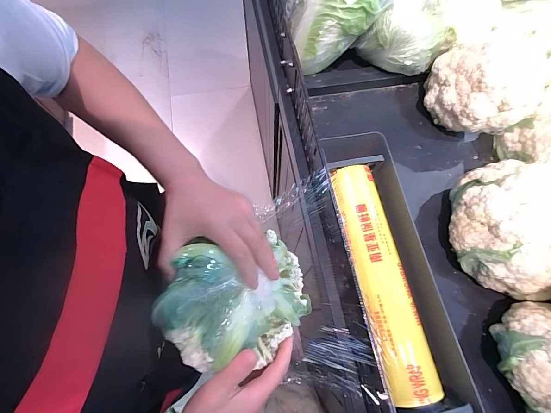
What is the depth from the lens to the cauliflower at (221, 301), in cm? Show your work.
Edge pixels: (152, 309), (312, 308)
True span parallel to the image plane ≈ 18.9 cm
Apparent span = sqrt((312 - 152)^2 + (309 - 308)^2) = 160 px
Focal length ≈ 300 px
Depth = focal length * true span / apparent span = 300 * 18.9 / 160 = 35.4 cm
